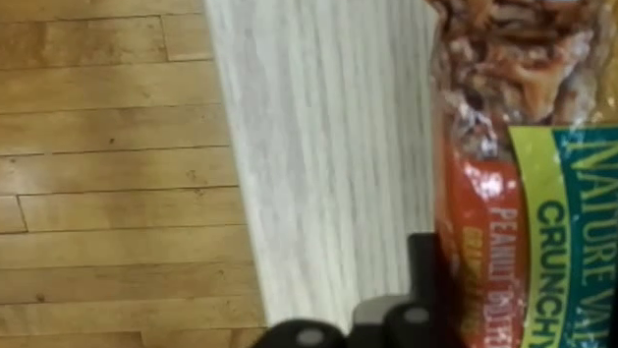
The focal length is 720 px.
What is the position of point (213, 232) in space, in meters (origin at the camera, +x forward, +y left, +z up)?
(1.030, 0.132, -0.083)

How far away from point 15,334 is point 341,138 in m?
1.085

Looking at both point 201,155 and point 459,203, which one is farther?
point 201,155

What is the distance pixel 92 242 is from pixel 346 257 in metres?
0.923

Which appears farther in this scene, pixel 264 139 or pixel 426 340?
pixel 264 139

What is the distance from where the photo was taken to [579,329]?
141mm

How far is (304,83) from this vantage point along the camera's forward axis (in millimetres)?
177

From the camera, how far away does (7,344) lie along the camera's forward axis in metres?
1.146

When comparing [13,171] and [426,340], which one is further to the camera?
[13,171]

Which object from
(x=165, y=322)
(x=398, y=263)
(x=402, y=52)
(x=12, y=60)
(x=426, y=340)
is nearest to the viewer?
(x=426, y=340)

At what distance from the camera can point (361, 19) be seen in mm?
169

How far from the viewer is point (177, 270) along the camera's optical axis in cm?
106.1

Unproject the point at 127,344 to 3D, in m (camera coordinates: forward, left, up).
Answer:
(1.122, 0.274, -0.261)

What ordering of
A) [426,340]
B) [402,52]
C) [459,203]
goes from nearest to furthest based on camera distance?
[426,340] → [459,203] → [402,52]

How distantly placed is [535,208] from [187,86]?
2.796 feet

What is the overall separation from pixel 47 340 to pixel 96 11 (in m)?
0.516

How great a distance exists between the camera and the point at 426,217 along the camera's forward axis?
7.36 inches

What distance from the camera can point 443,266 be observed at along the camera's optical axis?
0.145m

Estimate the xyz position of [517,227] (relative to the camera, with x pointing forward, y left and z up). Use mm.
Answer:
(134, -40, -10)

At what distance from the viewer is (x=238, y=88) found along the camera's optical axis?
0.180 metres

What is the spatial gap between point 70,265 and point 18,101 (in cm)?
24.6

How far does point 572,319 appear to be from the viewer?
14.0 cm

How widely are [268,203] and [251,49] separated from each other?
0.041 metres
